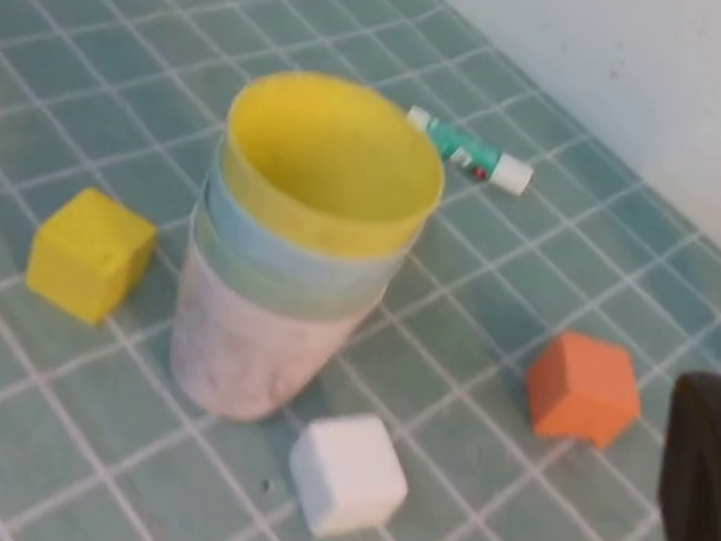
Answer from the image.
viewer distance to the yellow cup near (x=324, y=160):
14 inches
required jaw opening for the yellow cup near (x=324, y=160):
3 inches
